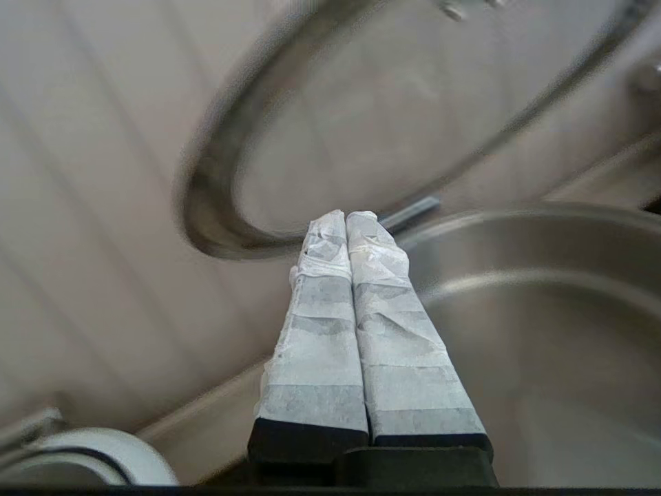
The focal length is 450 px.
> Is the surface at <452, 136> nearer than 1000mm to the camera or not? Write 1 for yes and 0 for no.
1
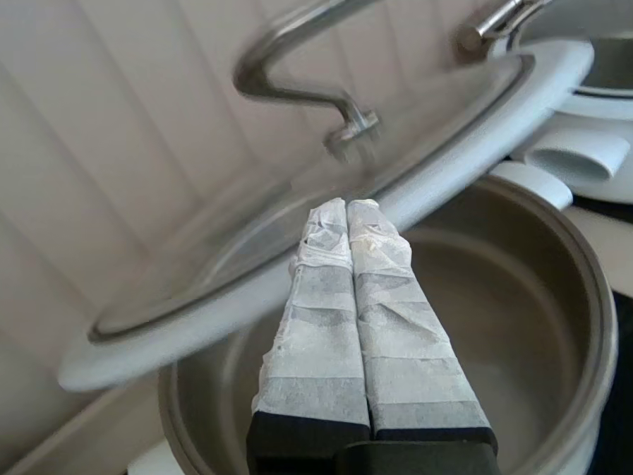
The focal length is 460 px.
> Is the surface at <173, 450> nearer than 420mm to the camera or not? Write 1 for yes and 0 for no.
1
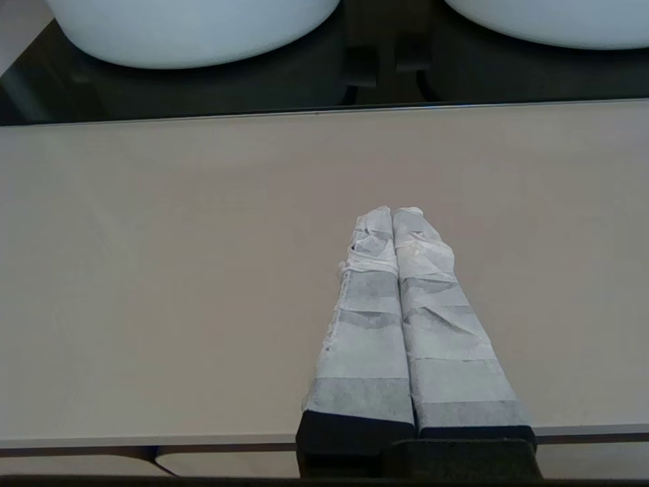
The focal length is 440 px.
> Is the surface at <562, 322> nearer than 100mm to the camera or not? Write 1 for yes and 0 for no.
0
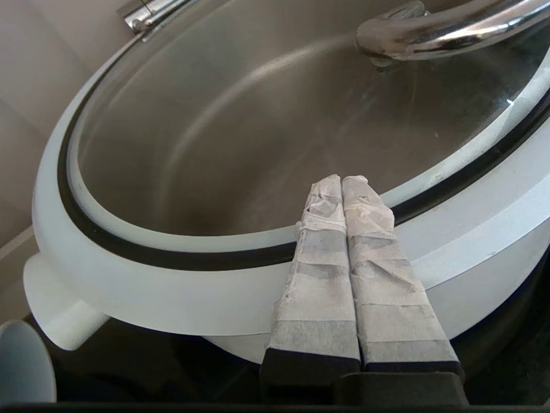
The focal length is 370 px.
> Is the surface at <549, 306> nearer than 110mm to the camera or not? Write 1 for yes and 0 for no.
0
